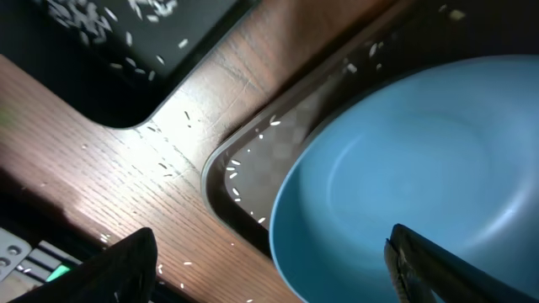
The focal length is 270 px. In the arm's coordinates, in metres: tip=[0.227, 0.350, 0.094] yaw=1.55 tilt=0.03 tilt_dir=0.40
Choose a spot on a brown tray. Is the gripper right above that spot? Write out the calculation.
Brown tray: pixel (429, 33)
Spot straight below the gripper: (266, 137)
Error right in the image: about 0.092 m
Error up in the image: about 0.066 m
Image right, in the arm's axes = (cos(yaw), sin(yaw)) = (cos(1.55), sin(1.55)) = (0.021, 1.000)
Image up, in the arm's axes = (-sin(yaw), cos(yaw)) = (-1.000, 0.021)
Move = error right * image right + error up * image up = 0.092 * (0.021, 1.000) + 0.066 * (-1.000, 0.021) = (-0.064, 0.093) m
New position = tip + move = (0.227, 0.350) + (-0.064, 0.093) = (0.163, 0.443) m
Distance to move = sqrt((-0.064)^2 + 0.093^2) = 0.113 m
Lined up (within 0.02 m)? 0.113 >= 0.02, so no
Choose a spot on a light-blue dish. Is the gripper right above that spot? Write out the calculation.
Light-blue dish: pixel (422, 162)
Spot straight below the gripper: (266, 137)
Error right in the image: about 0.109 m
Error up in the image: about -0.018 m
Image right, in the arm's axes = (cos(yaw), sin(yaw)) = (cos(1.55), sin(1.55)) = (0.021, 1.000)
Image up, in the arm's axes = (-sin(yaw), cos(yaw)) = (-1.000, 0.021)
Move = error right * image right + error up * image up = 0.109 * (0.021, 1.000) + (-0.018) * (-1.000, 0.021) = (0.020, 0.109) m
New position = tip + move = (0.227, 0.350) + (0.020, 0.109) = (0.247, 0.459) m
Distance to move = sqrt(0.020^2 + 0.109^2) = 0.111 m
Lined up (within 0.02 m)? 0.111 >= 0.02, so no
